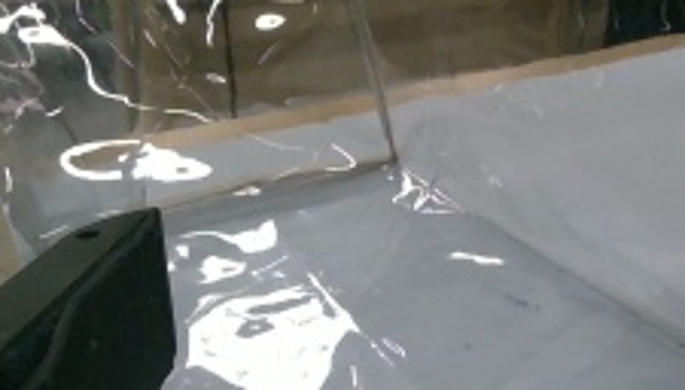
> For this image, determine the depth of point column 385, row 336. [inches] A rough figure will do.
About 10in
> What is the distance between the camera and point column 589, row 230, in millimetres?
About 314mm
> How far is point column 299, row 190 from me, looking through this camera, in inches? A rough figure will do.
About 14in
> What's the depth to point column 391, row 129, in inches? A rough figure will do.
About 18in
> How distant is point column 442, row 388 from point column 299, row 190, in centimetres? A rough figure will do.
About 17cm
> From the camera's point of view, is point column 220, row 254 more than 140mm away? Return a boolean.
True
